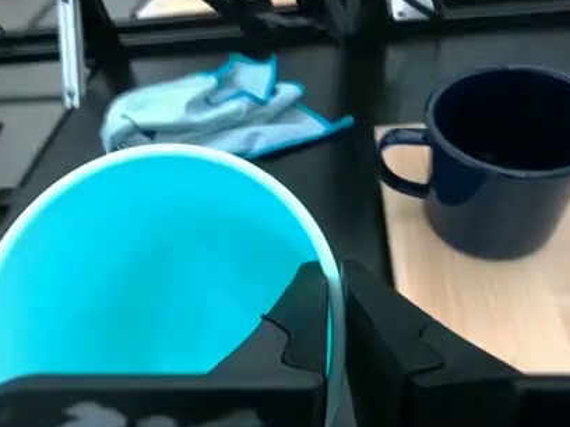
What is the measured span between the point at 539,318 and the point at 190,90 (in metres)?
0.37

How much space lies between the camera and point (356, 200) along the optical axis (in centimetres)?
40.9

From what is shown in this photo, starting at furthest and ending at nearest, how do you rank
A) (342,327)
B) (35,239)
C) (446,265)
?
(446,265)
(35,239)
(342,327)

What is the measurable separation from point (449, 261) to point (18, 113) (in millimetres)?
2338

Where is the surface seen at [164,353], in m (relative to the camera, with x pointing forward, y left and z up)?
(0.151, 0.040, -0.046)

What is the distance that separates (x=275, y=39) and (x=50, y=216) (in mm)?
534

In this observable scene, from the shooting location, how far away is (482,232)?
279 millimetres

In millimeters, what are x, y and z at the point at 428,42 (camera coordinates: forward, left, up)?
(547, -175, 209)

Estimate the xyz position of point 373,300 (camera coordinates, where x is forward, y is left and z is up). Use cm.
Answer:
(8.2, -1.6, -1.6)

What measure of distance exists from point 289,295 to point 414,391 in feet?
0.11

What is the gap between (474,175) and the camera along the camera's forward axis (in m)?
0.24

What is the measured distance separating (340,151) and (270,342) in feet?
1.30

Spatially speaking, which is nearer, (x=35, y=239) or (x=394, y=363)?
(x=394, y=363)

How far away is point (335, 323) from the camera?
91mm

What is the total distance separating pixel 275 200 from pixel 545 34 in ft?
1.84

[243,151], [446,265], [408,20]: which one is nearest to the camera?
[446,265]

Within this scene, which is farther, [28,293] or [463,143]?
[463,143]

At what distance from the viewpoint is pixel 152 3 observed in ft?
2.32

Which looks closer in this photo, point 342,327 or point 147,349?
point 342,327

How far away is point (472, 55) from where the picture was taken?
1.709 feet

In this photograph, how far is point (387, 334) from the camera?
69mm

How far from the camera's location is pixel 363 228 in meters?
0.39

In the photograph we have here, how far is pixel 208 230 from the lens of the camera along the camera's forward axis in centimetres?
14.2
